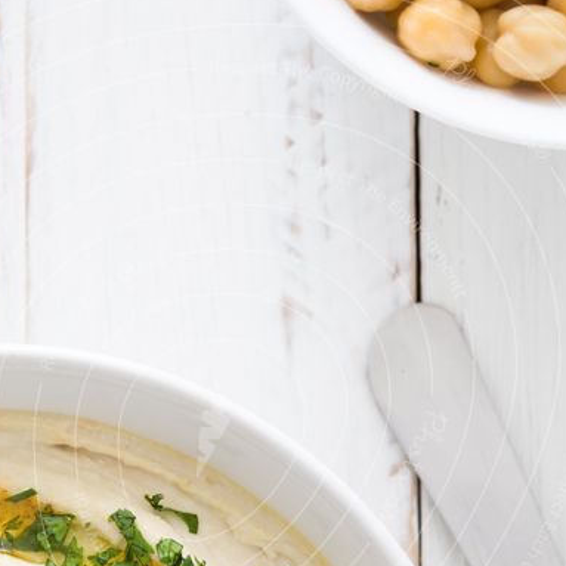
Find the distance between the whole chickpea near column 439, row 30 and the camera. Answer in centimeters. It's roughly 29.5 cm from the lens.
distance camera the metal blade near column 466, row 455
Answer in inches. About 12.6 in.
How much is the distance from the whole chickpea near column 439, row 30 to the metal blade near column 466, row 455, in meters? approx 0.064 m
